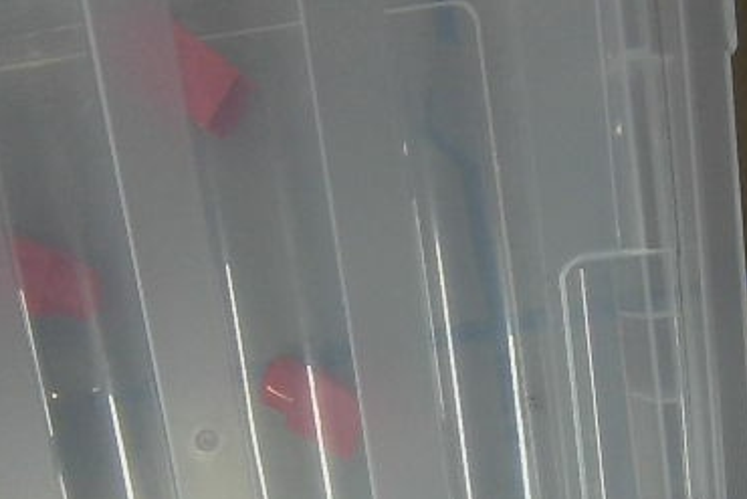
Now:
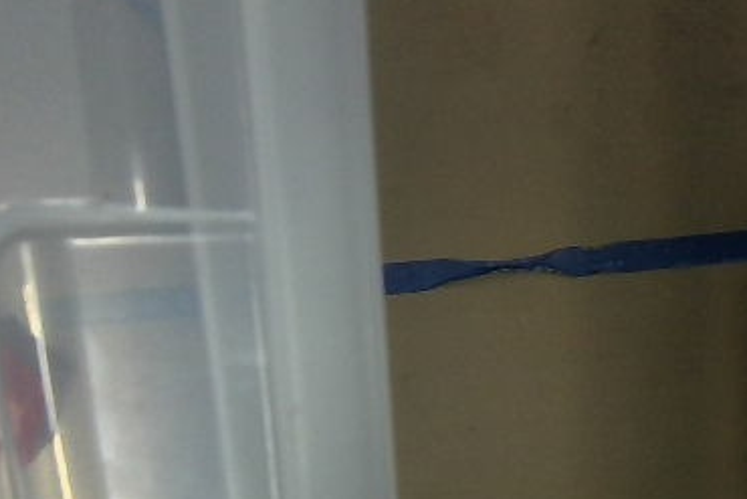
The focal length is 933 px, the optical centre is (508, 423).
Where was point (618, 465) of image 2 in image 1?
out of view
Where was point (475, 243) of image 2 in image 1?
hidden
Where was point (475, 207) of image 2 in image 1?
hidden
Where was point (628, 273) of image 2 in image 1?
out of view
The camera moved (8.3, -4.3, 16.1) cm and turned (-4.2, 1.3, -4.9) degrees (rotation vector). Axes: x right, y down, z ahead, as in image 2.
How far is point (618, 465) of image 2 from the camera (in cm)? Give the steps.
Match in image 1: out of view, so can't triangulate
Depth by eye ≈ 32.5 cm
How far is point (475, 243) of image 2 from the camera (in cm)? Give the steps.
Match in image 1: hidden, so can't triangulate
Depth by eye ≈ 30.3 cm
